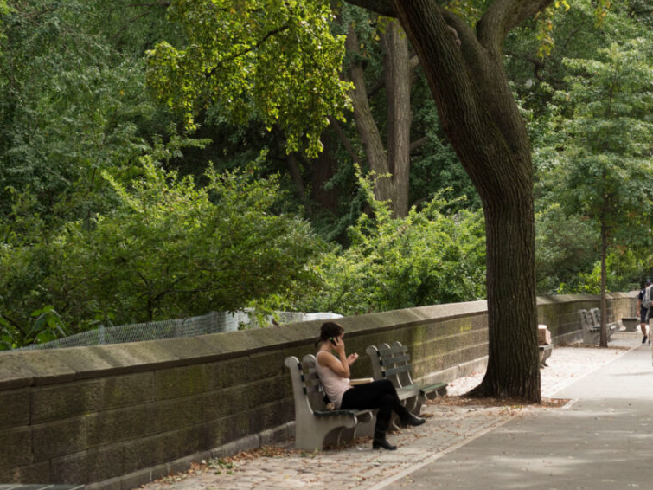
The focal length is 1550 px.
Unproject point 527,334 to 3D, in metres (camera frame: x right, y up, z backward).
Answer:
(2.71, -1.21, -20.87)

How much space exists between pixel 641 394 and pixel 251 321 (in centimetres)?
803

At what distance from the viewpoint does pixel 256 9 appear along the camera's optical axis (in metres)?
22.3

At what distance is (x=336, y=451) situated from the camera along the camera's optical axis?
15156mm

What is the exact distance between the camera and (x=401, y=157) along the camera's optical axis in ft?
134

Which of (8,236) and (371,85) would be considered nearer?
(8,236)

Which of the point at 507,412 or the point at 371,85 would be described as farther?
the point at 371,85

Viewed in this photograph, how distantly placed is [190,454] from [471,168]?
8235 millimetres

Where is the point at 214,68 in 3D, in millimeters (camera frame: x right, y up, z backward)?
(-1627, 2559, -22673)

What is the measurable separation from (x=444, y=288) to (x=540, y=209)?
10958 millimetres

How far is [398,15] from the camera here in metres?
19.6

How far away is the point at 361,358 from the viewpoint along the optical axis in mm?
19254

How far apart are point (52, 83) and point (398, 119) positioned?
37.1ft

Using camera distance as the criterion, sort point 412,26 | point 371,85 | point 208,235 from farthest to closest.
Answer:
point 371,85 → point 412,26 → point 208,235

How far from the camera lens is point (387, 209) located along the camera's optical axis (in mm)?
29712

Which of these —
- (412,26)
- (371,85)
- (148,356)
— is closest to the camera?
(148,356)

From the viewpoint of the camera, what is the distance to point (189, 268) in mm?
15935

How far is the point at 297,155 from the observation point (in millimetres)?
47161

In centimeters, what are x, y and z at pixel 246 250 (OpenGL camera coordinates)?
(-82, -6, -1625)

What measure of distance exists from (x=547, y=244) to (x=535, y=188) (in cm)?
224

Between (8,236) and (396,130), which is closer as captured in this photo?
(8,236)

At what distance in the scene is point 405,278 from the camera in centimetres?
2883

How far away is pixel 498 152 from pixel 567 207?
1769 cm
